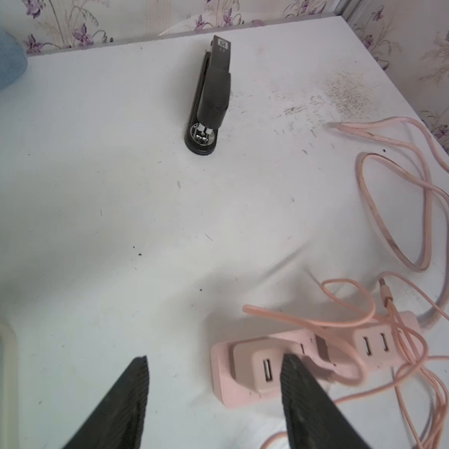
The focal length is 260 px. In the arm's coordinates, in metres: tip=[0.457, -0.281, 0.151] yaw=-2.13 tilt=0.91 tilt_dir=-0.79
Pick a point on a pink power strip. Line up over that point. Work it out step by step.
Pink power strip: pixel (371, 337)
Going straight down, the gripper lands at: (171, 354)
Offset right in the picture ≈ 0.145 m
Offset up in the picture ≈ 0.012 m
Picture right, in the arm's axes = (cos(yaw), sin(yaw)) = (cos(-2.13), sin(-2.13)) = (-0.531, -0.848)
Picture up, in the arm's axes = (-sin(yaw), cos(yaw)) = (0.848, -0.531)
Move = offset right · picture right + offset up · picture up = 0.145 · (-0.531, -0.848) + 0.012 · (0.848, -0.531) = (-0.067, -0.129) m
New position = tip + move = (0.457, -0.281) + (-0.067, -0.129) = (0.390, -0.410) m
Length of the move = √((-0.067)² + (-0.129)²) = 0.145 m
Lined up before moving (within 0.02 m)? 0.145 ≥ 0.02, so no
